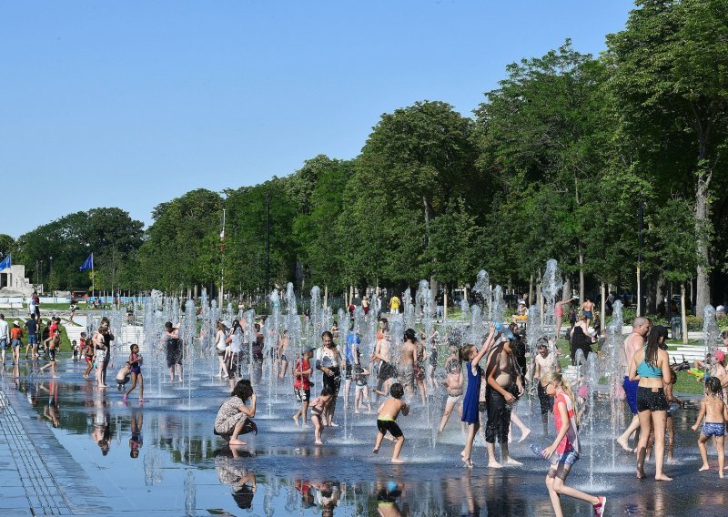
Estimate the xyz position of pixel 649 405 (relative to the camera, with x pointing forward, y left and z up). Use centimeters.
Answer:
(1207, -315, -162)

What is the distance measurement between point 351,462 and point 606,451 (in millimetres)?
3724

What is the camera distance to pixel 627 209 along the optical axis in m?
49.2

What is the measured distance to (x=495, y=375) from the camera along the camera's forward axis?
12.8 metres

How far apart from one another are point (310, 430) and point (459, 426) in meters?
2.53

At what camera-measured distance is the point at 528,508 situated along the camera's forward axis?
10.3 meters

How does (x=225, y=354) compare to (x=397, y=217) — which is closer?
(x=225, y=354)

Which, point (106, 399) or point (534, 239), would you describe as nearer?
point (106, 399)

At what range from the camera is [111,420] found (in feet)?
59.6

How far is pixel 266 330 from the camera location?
28109 millimetres

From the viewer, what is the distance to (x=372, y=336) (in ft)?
113

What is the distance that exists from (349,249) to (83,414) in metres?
58.9

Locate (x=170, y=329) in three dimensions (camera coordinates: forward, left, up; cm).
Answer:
(2516, 446, -165)

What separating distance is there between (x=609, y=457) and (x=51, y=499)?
23.8 feet

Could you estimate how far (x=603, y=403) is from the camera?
859 inches

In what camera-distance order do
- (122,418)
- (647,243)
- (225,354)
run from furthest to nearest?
(647,243), (225,354), (122,418)

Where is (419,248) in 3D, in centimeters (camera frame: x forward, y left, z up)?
(7162, -361, 69)

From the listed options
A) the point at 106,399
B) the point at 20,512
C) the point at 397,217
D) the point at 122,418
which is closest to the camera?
the point at 20,512

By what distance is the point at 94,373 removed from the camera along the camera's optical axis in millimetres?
30297

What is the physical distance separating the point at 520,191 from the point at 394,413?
180 ft

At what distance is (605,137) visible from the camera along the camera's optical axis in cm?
5525

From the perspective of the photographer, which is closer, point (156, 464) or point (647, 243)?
point (156, 464)

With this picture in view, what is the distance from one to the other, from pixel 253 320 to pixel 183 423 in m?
9.46
